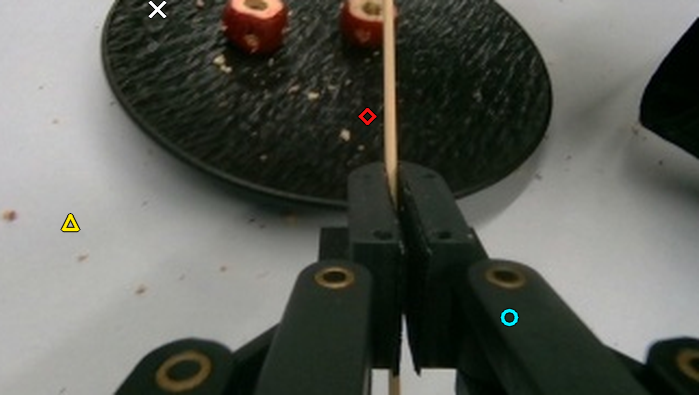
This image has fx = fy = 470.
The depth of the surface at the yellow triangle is 16.4 centimetres.
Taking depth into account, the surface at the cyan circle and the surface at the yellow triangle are 15.7 centimetres apart.
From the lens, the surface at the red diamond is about 20.8 centimetres away.
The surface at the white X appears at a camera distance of 21.8 centimetres.
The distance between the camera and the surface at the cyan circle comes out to 6.3 centimetres.
